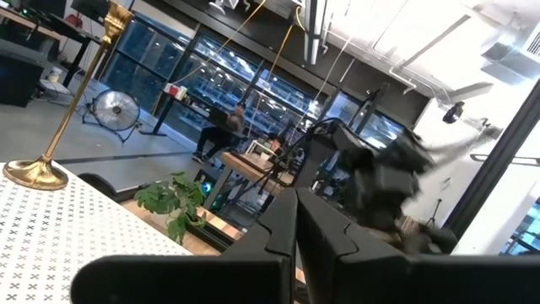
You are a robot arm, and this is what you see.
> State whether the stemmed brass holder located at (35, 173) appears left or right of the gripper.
left
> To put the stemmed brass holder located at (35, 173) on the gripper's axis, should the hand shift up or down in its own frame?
down
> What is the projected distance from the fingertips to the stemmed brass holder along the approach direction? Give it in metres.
0.220 meters
